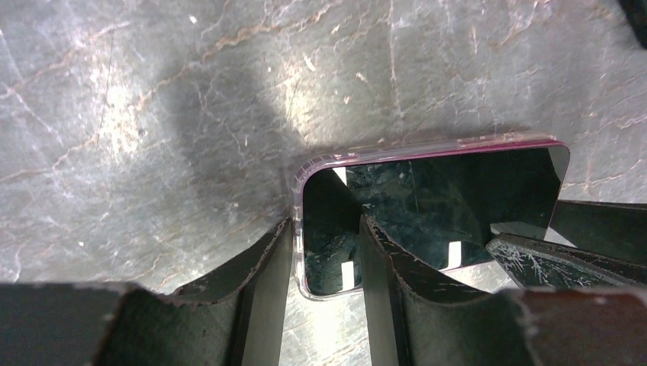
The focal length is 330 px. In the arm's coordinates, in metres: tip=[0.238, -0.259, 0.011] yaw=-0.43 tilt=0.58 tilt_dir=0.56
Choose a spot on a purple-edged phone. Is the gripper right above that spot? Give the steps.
Purple-edged phone: at (448, 192)
Where the gripper would land: (324, 224)
Offset right in the picture: about 0.065 m
Offset up in the picture: about 0.007 m
Picture right, in the arm's axes = (cos(yaw), sin(yaw)) = (cos(-0.43), sin(-0.43)) = (0.909, -0.417)
Picture up, in the arm's axes = (-sin(yaw), cos(yaw)) = (0.417, 0.909)
Move = offset right * picture right + offset up * picture up = 0.065 * (0.909, -0.417) + 0.007 * (0.417, 0.909) = (0.062, -0.021) m
New position = tip + move = (0.238, -0.259) + (0.062, -0.021) = (0.300, -0.280) m
Distance to move = sqrt(0.062^2 + (-0.021)^2) = 0.065 m
Lined up (within 0.02 m)? 0.065 >= 0.02, so no
